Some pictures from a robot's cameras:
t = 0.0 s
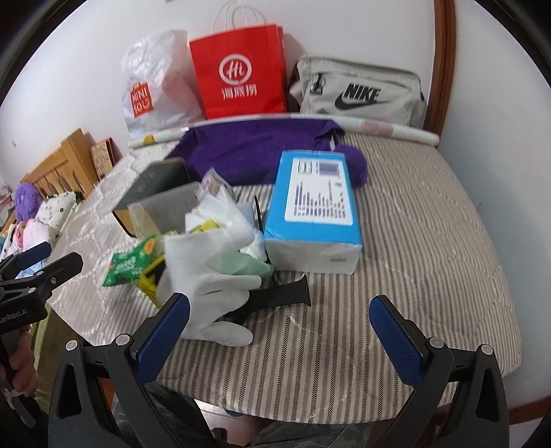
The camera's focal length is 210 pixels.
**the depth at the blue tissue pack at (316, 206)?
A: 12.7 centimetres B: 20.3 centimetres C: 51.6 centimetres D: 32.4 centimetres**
B

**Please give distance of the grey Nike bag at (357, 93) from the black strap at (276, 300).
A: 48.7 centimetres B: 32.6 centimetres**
A

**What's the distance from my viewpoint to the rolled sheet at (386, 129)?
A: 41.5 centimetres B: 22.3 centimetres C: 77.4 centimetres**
A

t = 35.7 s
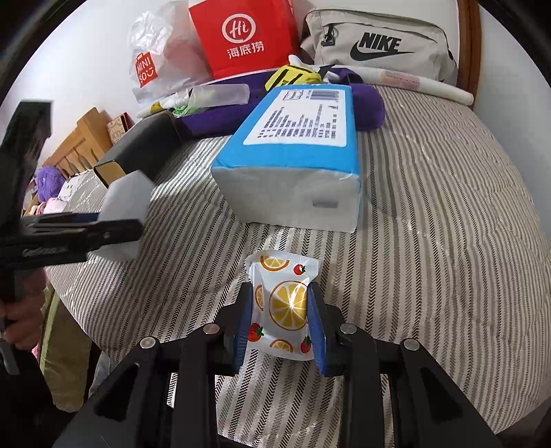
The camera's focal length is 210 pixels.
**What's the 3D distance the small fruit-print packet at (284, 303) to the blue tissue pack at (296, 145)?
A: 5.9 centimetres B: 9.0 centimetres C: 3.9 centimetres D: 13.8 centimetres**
B

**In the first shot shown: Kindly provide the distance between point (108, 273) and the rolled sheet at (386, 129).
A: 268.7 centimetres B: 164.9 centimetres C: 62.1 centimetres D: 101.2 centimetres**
C

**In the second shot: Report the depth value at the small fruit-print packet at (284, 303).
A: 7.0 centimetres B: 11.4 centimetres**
B

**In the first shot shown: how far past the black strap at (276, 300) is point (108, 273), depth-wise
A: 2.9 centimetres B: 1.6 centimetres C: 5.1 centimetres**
C

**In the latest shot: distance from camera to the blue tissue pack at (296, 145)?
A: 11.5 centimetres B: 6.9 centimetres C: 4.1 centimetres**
A

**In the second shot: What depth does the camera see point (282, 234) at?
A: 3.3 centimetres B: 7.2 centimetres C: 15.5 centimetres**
C

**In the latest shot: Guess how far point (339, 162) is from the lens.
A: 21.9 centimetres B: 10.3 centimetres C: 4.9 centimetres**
B

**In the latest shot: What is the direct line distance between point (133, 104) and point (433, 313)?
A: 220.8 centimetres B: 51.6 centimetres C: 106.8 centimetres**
C

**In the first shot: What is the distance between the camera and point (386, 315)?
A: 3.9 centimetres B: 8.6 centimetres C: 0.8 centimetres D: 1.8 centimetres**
B

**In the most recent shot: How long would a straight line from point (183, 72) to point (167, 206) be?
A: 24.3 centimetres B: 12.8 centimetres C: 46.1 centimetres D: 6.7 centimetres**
C

